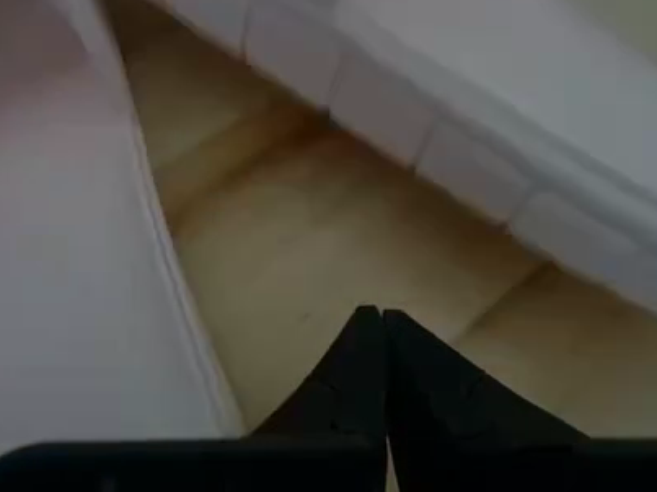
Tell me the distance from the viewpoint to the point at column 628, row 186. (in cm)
12 centimetres.
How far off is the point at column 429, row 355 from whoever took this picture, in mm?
81 millimetres.
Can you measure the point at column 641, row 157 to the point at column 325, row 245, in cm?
9 centimetres.
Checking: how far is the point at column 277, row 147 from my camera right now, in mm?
174 millimetres.
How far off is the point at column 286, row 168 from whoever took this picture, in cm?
17 centimetres.
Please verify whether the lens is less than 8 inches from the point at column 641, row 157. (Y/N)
Y.
